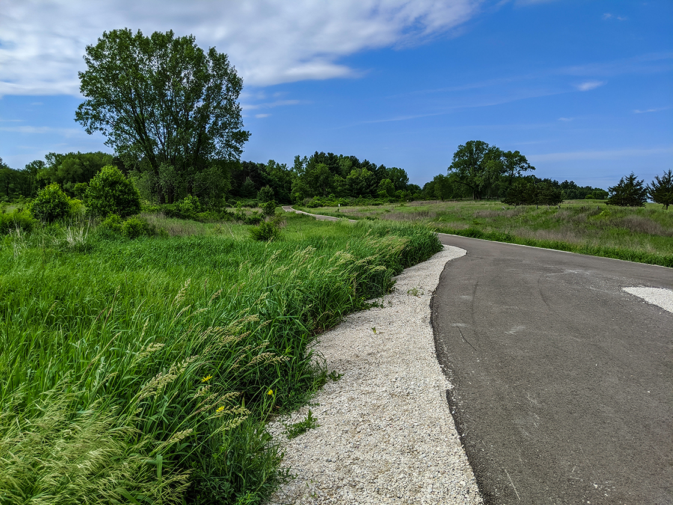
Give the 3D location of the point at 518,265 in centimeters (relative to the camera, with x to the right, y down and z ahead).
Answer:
(550, 39, 1114)

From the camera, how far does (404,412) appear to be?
350cm

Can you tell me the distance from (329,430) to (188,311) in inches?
78.3

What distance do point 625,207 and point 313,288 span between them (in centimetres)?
3679

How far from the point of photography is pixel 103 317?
4.21 meters

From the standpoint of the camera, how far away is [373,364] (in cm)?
455

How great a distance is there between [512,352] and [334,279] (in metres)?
2.95

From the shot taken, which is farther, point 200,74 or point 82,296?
point 200,74

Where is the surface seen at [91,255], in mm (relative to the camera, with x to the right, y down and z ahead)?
(-5500, 61, 8305)

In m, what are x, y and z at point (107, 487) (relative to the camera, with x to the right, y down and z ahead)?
(-1.16, 1.19, 1.88)

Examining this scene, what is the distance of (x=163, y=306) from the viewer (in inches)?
167

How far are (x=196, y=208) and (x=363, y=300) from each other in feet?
77.1

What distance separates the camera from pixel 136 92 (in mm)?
28391

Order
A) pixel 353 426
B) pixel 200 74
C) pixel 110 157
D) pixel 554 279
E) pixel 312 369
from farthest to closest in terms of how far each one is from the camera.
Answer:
pixel 110 157 → pixel 200 74 → pixel 554 279 → pixel 312 369 → pixel 353 426

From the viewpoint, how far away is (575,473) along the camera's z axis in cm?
273

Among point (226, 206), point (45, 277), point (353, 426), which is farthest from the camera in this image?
point (226, 206)

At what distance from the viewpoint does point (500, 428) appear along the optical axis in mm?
3242

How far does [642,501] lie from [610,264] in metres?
11.0

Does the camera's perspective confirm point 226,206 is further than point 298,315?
Yes

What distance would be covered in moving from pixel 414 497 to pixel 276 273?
3.84 m

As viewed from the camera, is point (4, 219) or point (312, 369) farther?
point (4, 219)

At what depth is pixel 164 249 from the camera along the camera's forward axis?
9.69 metres

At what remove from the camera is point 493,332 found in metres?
5.57
